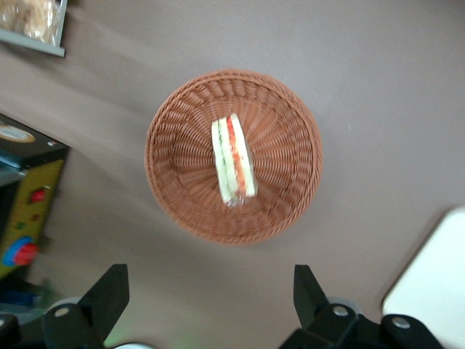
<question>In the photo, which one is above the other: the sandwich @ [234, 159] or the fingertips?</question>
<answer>the sandwich @ [234, 159]</answer>
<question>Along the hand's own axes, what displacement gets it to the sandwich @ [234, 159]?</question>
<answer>right: 0.013 m, up: 0.036 m and forward: 0.274 m</answer>
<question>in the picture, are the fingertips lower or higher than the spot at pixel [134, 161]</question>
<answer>lower</answer>
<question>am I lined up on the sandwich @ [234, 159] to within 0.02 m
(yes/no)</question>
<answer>no</answer>
